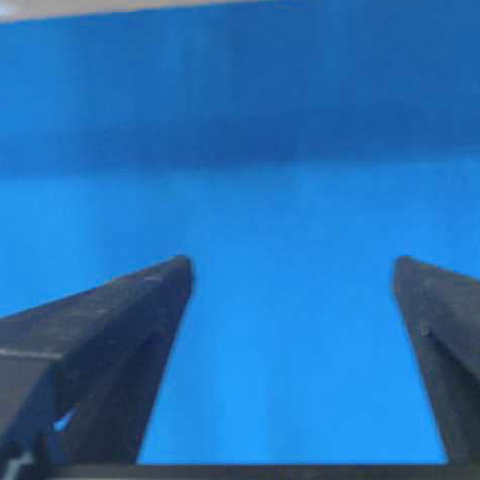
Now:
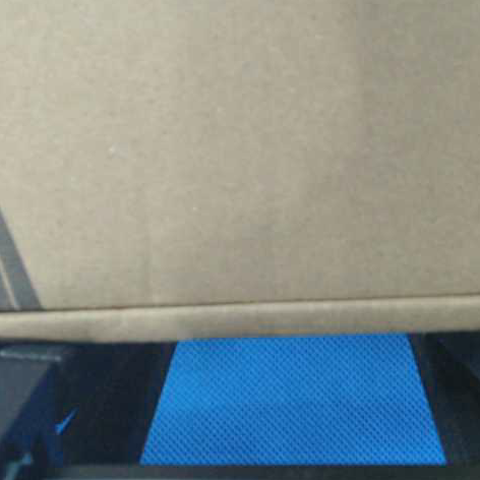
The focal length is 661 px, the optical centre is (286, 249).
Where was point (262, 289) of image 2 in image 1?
out of view
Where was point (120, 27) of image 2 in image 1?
out of view
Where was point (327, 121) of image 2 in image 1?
out of view
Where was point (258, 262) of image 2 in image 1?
out of view
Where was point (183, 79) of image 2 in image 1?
out of view
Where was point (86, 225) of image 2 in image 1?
out of view
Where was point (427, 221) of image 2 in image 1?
out of view
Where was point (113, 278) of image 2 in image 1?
out of view
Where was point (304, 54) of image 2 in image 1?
out of view
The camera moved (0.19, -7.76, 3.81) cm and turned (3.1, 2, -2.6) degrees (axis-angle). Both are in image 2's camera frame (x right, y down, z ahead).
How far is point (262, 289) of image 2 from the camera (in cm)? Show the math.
Same point in image 1: out of view, so can't triangulate
Depth by eye ≈ 9.5 cm
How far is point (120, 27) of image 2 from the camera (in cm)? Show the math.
Same point in image 1: out of view, so can't triangulate
Depth by eye ≈ 7.9 cm
